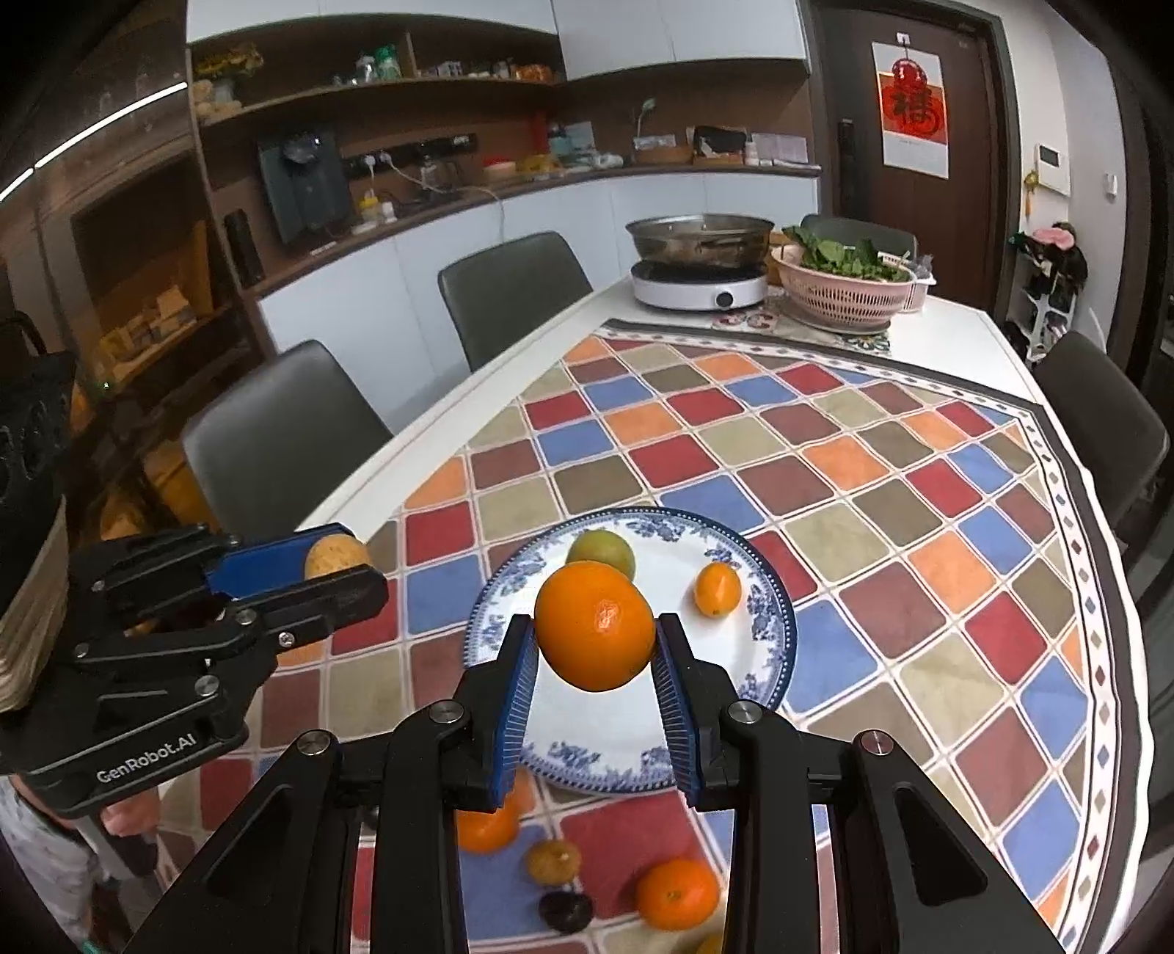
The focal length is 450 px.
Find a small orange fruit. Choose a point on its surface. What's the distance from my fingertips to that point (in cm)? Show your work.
Where the fingertips would meet: at (597, 630), depth: about 12.9 cm
Small orange fruit: at (717, 589), depth: about 27.9 cm
Ahead = object depth - fingertip depth = 27.9 - 12.9 = 15.0 cm
Right of the fingertips: about 7.8 cm
Down from the fingertips: about 1.7 cm
Total distance = sqrt(ahead^2 + right^2 + down^2) = sqrt(15.0^2 + 7.8^2 + 1.7^2) = 17.0 cm
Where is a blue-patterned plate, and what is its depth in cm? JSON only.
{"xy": [771, 595], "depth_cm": 28.3}
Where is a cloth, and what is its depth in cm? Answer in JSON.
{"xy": [866, 529], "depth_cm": 32.3}
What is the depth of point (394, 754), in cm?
6.2
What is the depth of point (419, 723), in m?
0.071
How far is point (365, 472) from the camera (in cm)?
49.2
